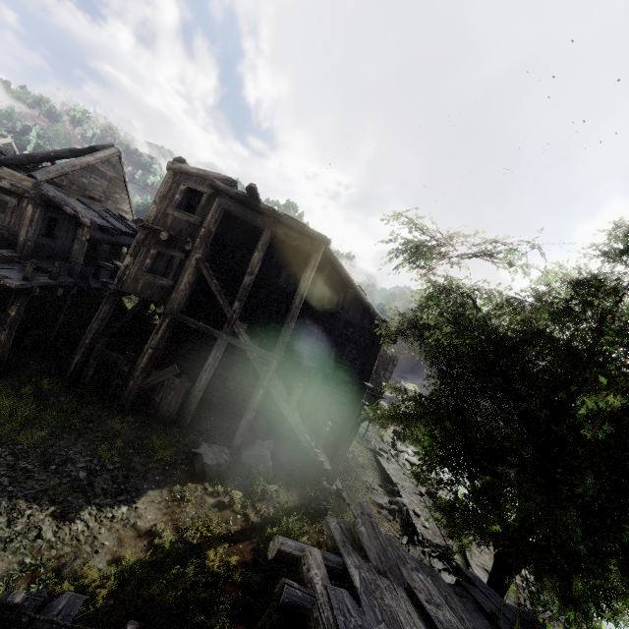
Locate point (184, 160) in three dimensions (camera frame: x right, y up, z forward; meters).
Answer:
(-5.26, 6.22, 12.71)

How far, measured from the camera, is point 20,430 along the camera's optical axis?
9766 mm

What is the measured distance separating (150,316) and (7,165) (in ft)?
30.2

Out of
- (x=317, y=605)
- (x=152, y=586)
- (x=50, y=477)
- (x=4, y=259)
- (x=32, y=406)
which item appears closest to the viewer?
(x=317, y=605)

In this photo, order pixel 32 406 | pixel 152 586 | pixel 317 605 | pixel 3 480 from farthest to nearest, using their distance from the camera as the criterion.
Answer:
pixel 32 406
pixel 3 480
pixel 152 586
pixel 317 605

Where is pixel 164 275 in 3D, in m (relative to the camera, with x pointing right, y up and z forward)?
(-8.11, 2.10, 17.02)

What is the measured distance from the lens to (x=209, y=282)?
12.9 metres

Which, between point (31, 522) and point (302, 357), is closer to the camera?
point (31, 522)

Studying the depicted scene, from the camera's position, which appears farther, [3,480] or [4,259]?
[4,259]

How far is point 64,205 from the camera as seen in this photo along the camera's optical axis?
42.2ft

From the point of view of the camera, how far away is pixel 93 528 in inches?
328

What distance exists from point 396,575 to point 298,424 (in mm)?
9319

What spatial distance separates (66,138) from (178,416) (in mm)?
97744

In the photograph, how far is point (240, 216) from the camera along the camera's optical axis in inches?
508

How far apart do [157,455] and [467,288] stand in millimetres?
11374

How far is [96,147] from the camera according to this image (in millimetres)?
16125

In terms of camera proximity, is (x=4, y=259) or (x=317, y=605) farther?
(x=4, y=259)

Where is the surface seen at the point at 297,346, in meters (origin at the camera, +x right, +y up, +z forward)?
(-0.87, -1.61, 15.87)

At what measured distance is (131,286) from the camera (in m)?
12.5

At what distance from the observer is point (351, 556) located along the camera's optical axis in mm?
4793

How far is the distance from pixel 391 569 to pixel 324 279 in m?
12.4

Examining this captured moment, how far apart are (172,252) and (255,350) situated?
17.0ft

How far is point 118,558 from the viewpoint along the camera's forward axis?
8.00 m
